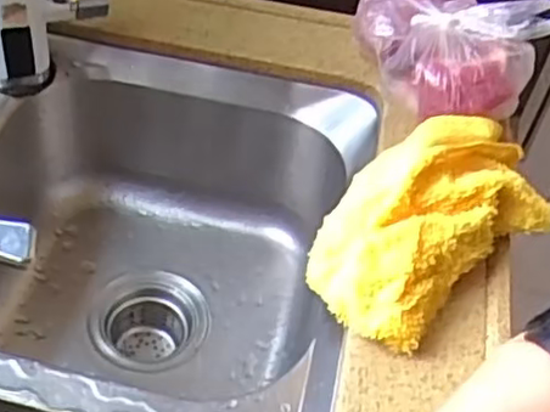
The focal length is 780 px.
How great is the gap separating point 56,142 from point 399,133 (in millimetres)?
312

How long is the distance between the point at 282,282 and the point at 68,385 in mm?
288

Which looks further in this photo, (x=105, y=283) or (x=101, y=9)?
(x=105, y=283)

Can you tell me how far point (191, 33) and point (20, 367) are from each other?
0.341 m

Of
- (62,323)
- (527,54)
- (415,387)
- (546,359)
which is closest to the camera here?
(546,359)

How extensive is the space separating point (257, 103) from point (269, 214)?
12.6cm

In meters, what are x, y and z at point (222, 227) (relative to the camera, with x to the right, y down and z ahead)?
(-0.053, 0.022, 0.773)

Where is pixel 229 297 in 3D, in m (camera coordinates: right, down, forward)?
(-0.044, 0.086, 0.733)

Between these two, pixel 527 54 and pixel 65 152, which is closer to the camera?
pixel 527 54

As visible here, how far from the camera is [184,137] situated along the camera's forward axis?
735 millimetres

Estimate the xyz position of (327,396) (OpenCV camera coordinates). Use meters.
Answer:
(0.033, 0.120, 0.494)

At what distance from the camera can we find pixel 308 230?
747 millimetres

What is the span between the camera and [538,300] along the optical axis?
1656 millimetres

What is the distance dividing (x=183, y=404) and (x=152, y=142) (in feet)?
1.042

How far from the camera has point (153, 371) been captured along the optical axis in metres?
0.674

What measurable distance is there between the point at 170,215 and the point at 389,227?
0.325 metres

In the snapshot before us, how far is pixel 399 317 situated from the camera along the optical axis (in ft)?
1.576

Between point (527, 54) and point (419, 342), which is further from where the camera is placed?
point (527, 54)

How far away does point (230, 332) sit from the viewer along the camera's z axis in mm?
707

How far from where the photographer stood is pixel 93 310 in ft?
2.333

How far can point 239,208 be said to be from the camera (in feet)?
2.538

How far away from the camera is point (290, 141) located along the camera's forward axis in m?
0.705

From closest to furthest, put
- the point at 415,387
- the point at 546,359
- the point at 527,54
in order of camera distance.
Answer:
the point at 546,359, the point at 415,387, the point at 527,54
